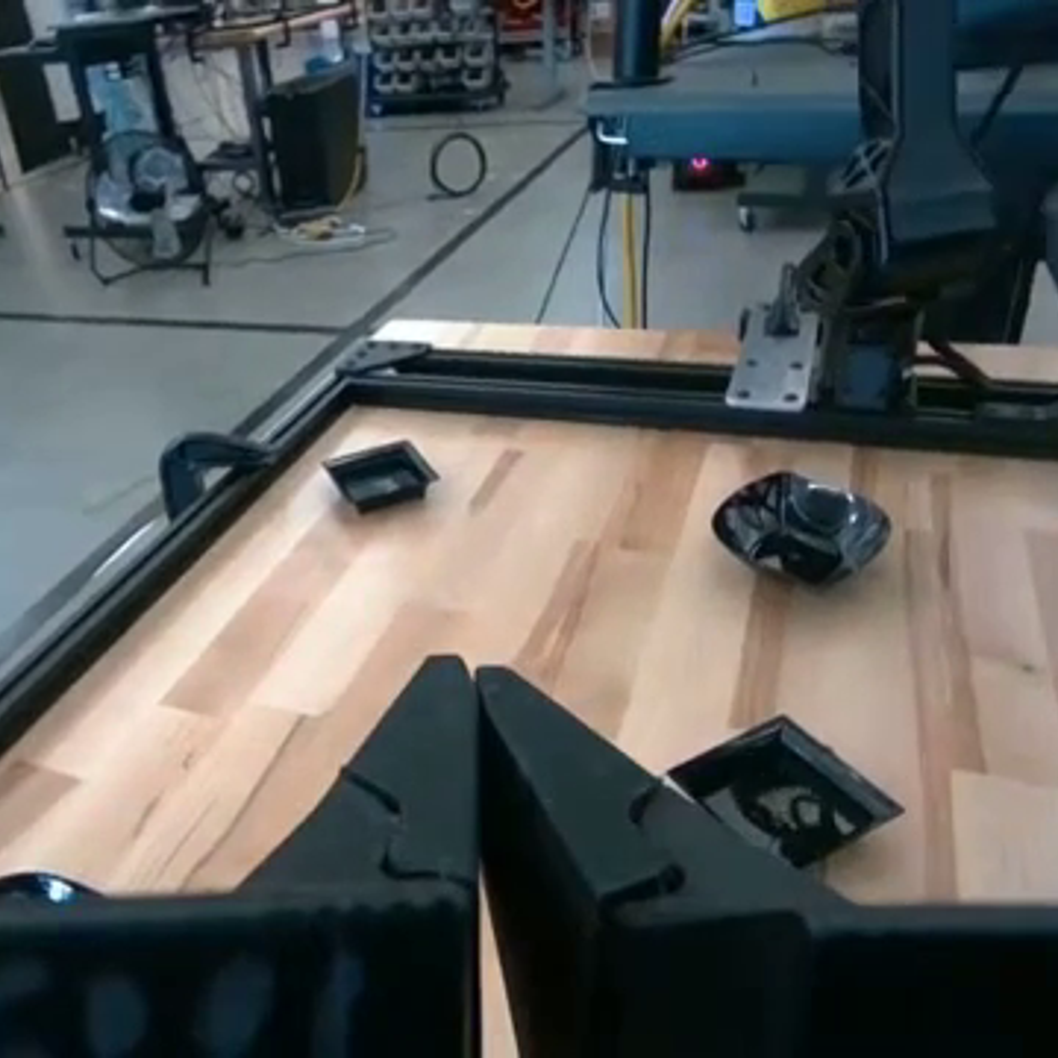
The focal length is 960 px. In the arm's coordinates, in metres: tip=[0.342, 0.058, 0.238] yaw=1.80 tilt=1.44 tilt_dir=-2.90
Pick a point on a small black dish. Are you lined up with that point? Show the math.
Small black dish: at (794, 527)
Spot straight below the gripper: below the image
Offset right in the image: about 0.186 m
Offset up in the image: about 0.356 m
Image right, in the arm's axes = (cos(yaw), sin(yaw)) = (cos(1.80), sin(1.80)) = (-0.227, 0.974)
Image up, in the arm's axes = (-sin(yaw), cos(yaw)) = (-0.974, -0.227)
Move = offset right * image right + offset up * image up = 0.186 * (-0.227, 0.974) + 0.356 * (-0.974, -0.227) = (-0.389, 0.100) m
Goal = tip + move = (0.342, 0.058) + (-0.389, 0.100) = (-0.047, 0.158) m
Length of the move = sqrt((-0.389)^2 + 0.100^2) = 0.402 m
Lined up (within 0.02 m)? 0.402 >= 0.02, so no
